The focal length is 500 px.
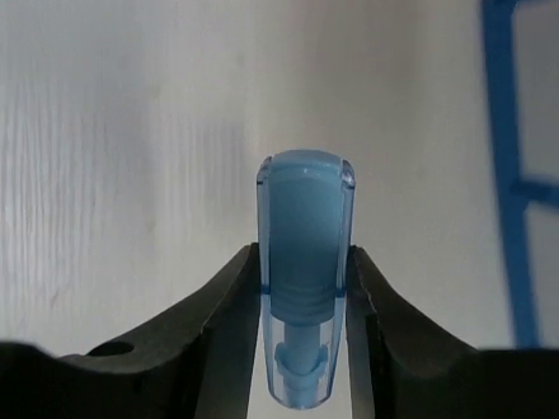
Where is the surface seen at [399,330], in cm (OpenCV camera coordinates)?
(2.0, 2.1, 8.4)

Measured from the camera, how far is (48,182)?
25.3 centimetres

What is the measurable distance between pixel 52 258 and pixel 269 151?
0.123m

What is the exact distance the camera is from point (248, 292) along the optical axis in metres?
0.120

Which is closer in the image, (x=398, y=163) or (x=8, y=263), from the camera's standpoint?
(x=8, y=263)

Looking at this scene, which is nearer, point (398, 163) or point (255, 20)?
point (255, 20)

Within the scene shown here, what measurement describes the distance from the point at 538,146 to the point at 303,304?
0.578ft

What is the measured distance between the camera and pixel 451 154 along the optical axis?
299mm

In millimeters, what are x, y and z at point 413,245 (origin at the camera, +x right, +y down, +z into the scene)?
(84, 23, 304)

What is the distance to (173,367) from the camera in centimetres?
6.4

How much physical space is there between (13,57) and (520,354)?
0.858 ft

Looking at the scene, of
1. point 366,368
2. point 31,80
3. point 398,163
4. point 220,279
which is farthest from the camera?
point 398,163

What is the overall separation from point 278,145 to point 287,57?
47 millimetres

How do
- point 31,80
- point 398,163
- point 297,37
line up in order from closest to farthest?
point 31,80 < point 297,37 < point 398,163

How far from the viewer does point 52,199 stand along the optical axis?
0.254 m

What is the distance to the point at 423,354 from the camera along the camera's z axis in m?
0.071

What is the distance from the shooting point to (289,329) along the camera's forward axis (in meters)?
0.143

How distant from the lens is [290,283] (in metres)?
0.137

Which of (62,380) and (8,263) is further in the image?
(8,263)

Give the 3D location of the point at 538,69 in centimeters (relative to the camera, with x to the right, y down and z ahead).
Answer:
(12.8, -6.9, 23.3)

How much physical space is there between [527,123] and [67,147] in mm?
234

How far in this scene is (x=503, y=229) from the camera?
303 mm
